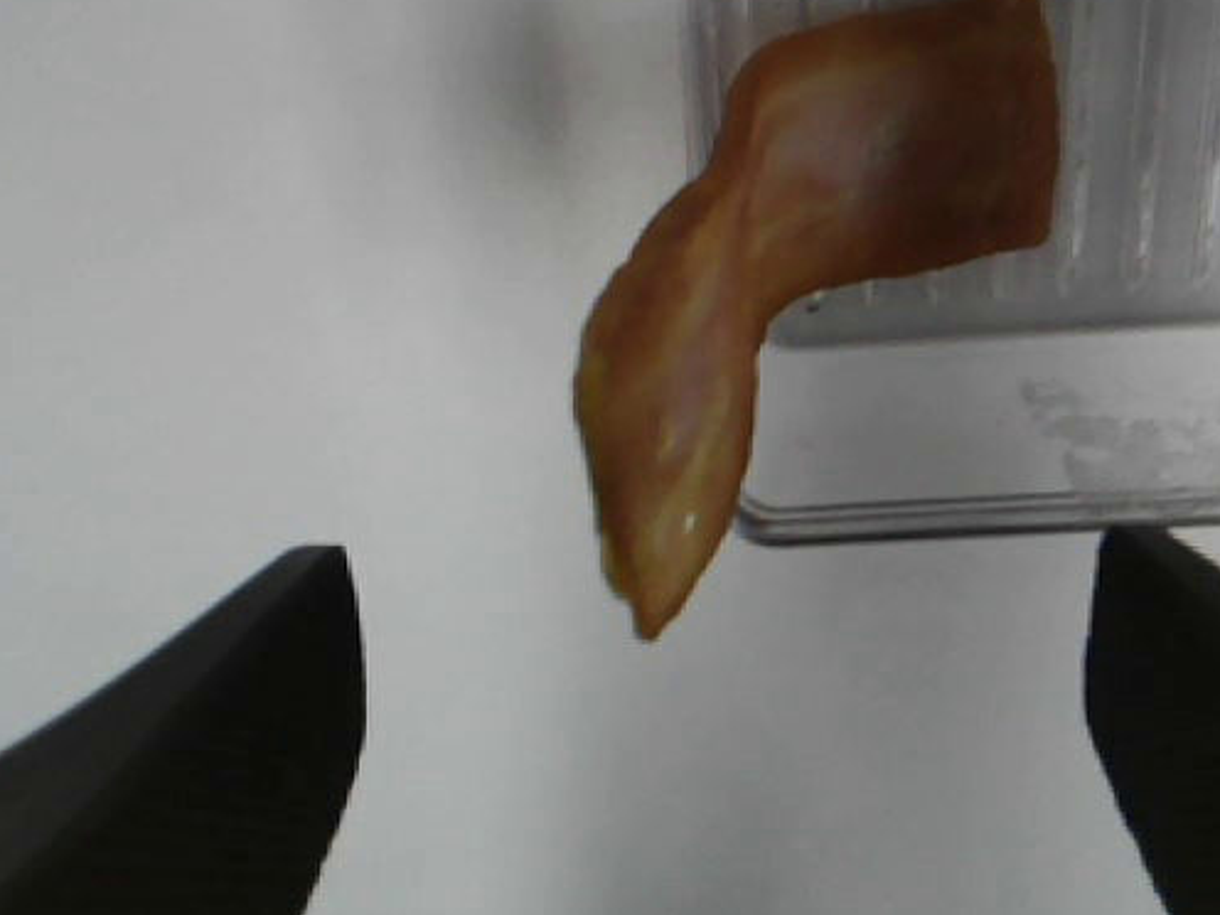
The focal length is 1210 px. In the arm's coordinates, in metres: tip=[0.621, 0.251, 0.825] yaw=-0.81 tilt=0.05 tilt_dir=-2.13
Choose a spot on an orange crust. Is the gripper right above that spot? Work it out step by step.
Orange crust: at (886, 146)
Going straight down, the gripper lands at: (711, 513)
Error right in the image ≈ 0.028 m
Error up in the image ≈ 0.024 m
Image right, in the arm's axes = (cos(yaw), sin(yaw)) = (cos(-0.81), sin(-0.81)) = (0.689, -0.724)
Image up, in the arm's axes = (-sin(yaw), cos(yaw)) = (0.724, 0.689)
Move = error right * image right + error up * image up = 0.028 * (0.689, -0.724) + 0.024 * (0.724, 0.689) = (0.037, -0.004) m
Target = tip + move = (0.621, 0.251) + (0.037, -0.004) = (0.658, 0.247) m
Length of the move = sqrt(0.037^2 + (-0.004)^2) = 0.037 m
Lined up (within 0.02 m)? 0.037 >= 0.02, so no
